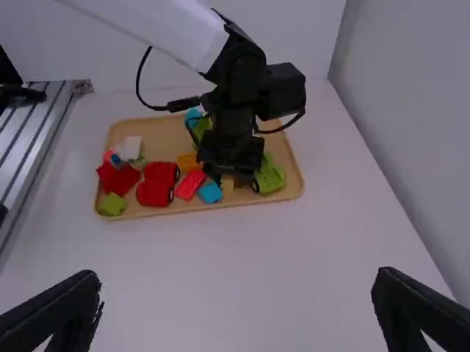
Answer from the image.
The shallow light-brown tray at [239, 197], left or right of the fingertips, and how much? 0.004 m right
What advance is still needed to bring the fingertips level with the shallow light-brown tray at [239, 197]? 0.386 m
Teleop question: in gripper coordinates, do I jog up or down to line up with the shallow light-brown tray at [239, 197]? down
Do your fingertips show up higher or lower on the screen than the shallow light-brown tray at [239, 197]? lower
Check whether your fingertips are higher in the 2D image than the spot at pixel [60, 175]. no
